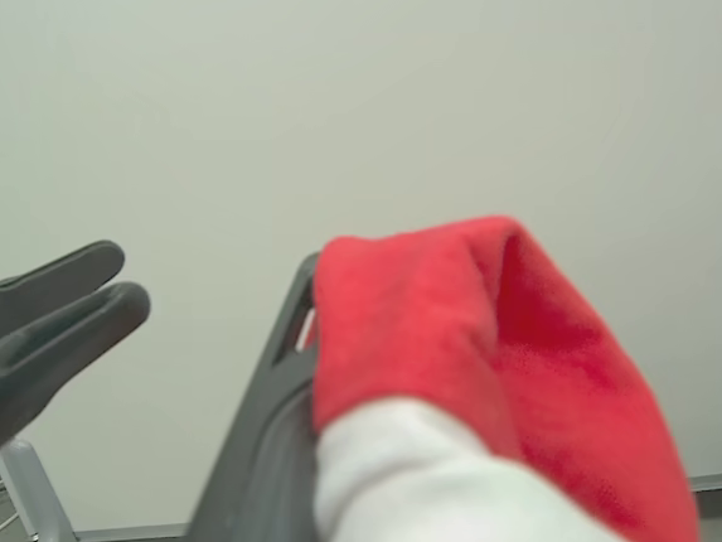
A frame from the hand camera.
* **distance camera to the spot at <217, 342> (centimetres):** 77.4
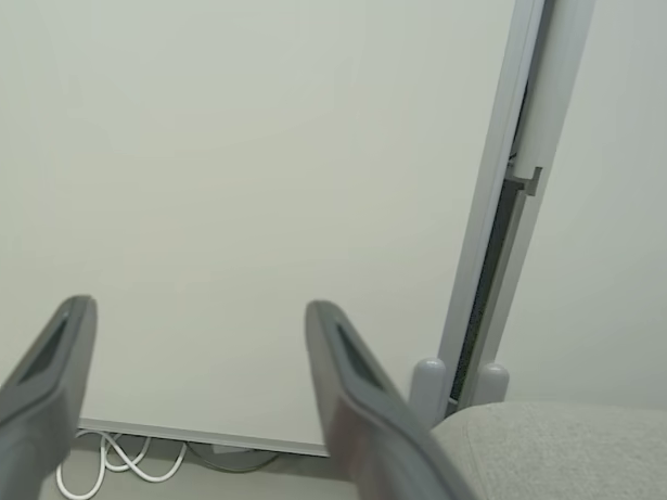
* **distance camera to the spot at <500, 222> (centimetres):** 72.2
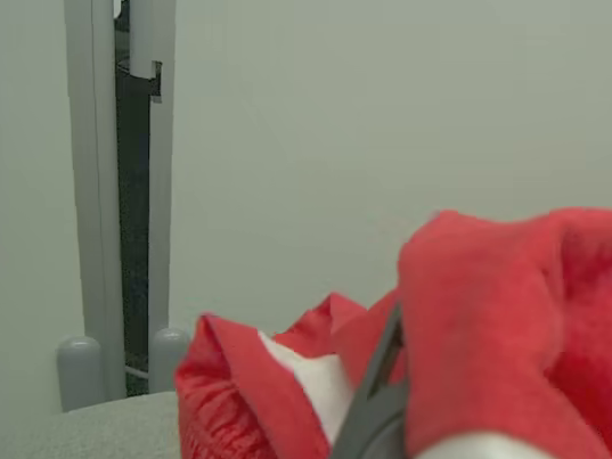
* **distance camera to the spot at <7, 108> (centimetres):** 49.7
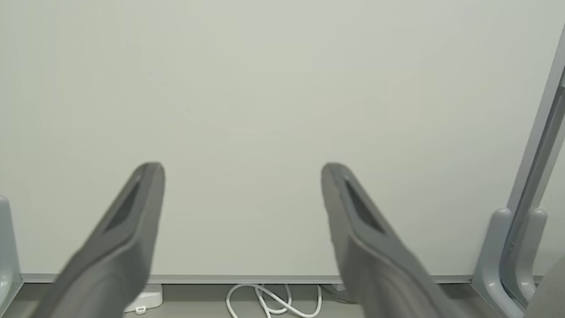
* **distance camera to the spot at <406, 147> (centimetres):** 77.9
